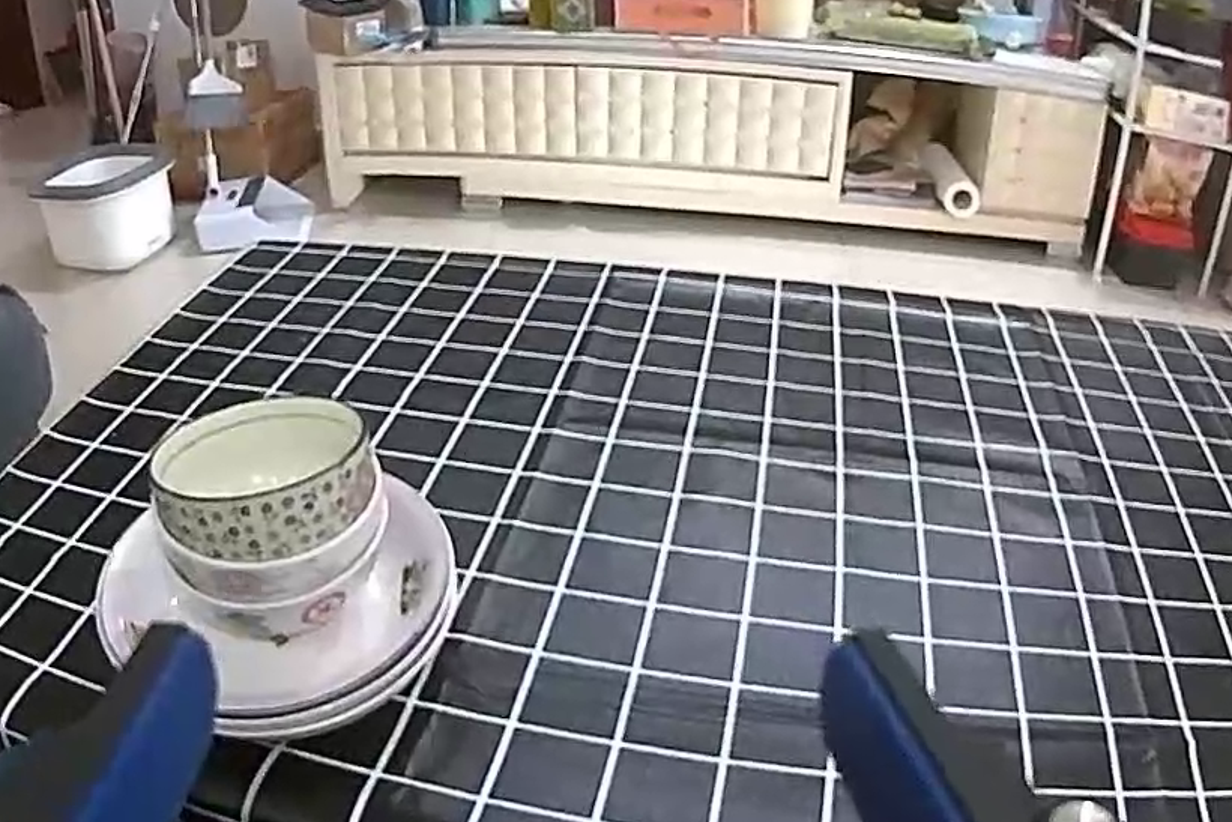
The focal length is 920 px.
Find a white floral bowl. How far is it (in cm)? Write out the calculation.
Position in the image: (268, 478)
Opposite edges: (154, 511), (373, 453)
Size in pixels = √((373 - 154)² + (511 - 453)²) = 227 px
True size ≈ 10.0 cm
Distance from the camera = focal length × true size / size in pixels = 920 × 10.0 / 227 = 40.5 cm
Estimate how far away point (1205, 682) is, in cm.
38.6
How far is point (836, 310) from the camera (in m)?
0.743
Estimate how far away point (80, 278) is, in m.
1.893
